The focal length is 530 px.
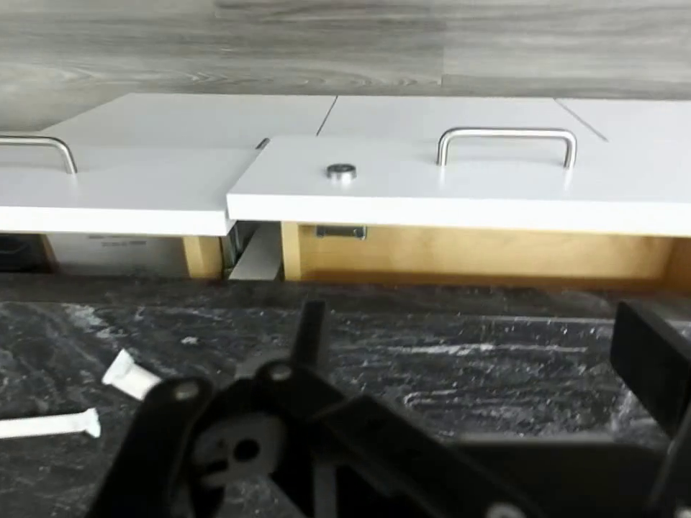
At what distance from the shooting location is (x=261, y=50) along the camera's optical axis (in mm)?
1100

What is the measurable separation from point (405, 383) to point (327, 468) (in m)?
0.279

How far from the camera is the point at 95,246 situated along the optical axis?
0.445 meters

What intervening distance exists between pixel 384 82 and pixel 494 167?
2.420 ft

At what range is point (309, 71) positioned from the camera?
110.4 cm

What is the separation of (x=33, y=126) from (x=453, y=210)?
4.115 ft

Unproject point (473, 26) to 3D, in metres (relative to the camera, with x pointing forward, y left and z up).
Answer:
(1.026, -0.252, 0.456)

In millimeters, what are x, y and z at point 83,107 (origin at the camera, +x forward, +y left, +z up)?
(1233, 595, 345)

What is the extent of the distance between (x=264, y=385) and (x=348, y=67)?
3.497 ft

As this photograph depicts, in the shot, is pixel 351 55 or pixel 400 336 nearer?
pixel 400 336

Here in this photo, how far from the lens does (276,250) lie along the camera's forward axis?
0.451 m

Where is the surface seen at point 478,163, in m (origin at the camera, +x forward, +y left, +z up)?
(0.425, -0.108, 0.078)

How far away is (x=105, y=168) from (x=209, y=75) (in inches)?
28.72

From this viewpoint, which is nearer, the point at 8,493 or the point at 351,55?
the point at 8,493

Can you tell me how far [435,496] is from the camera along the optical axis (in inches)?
2.85

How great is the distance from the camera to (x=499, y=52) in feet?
3.420

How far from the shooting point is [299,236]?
418 mm

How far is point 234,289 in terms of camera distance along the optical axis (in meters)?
0.379

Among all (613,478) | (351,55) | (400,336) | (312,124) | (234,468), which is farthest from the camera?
(351,55)

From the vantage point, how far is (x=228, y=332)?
1.235 feet

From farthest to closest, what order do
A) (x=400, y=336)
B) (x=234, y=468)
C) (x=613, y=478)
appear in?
(x=400, y=336), (x=234, y=468), (x=613, y=478)

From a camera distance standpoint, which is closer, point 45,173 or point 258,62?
point 45,173

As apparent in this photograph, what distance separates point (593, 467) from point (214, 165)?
44.9 cm
